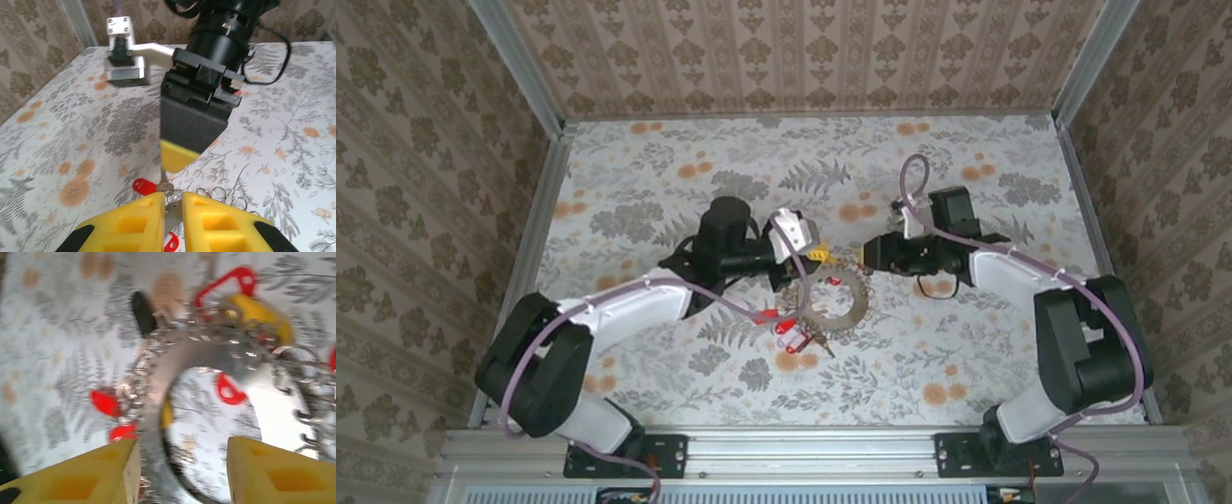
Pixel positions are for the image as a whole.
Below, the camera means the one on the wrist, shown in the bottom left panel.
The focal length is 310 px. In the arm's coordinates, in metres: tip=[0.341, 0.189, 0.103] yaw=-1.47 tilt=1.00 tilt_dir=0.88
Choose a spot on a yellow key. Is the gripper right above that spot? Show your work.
Yellow key: pixel (264, 317)
Where the gripper would land: (312, 427)
Gap right in the image ≈ -0.020 m
Gap up in the image ≈ 0.061 m
Image right, in the arm's axes = (cos(yaw), sin(yaw)) = (cos(-1.47), sin(-1.47)) = (0.101, -0.995)
Image up, in the arm's axes = (-sin(yaw), cos(yaw)) = (0.995, 0.101)
Move = gap right · image right + gap up · image up = -0.020 · (0.101, -0.995) + 0.061 · (0.995, 0.101) = (0.059, 0.026) m
Goal = tip + move = (0.341, 0.189) + (0.059, 0.026) = (0.400, 0.215) m
Length of the move = √(0.059² + 0.026²) = 0.064 m
Lined up (within 0.02 m)? 0.064 ≥ 0.02, so no
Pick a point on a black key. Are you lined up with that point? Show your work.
Black key: pixel (141, 311)
Where the gripper would land: (312, 427)
Gap right in the image ≈ -0.133 m
Gap up in the image ≈ 0.089 m
Image right, in the arm's axes = (cos(yaw), sin(yaw)) = (cos(-1.47), sin(-1.47)) = (0.101, -0.995)
Image up, in the arm's axes = (-sin(yaw), cos(yaw)) = (0.995, 0.101)
Move = gap right · image right + gap up · image up = -0.133 · (0.101, -0.995) + 0.089 · (0.995, 0.101) = (0.075, 0.141) m
Goal = tip + move = (0.341, 0.189) + (0.075, 0.141) = (0.416, 0.330) m
Length of the move = √(0.075² + 0.141²) = 0.160 m
Lined up (within 0.02 m)? 0.160 ≥ 0.02, so no
